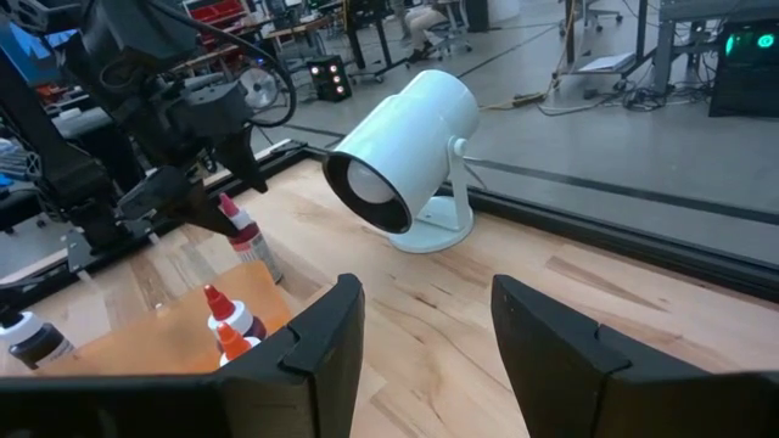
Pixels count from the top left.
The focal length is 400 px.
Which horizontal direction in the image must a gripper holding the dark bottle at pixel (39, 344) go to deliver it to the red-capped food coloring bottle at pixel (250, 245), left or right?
right

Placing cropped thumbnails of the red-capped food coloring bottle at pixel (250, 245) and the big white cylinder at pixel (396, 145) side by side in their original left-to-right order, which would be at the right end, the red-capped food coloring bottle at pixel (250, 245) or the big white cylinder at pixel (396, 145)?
the big white cylinder

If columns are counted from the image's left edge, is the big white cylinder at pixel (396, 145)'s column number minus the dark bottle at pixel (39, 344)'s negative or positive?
positive

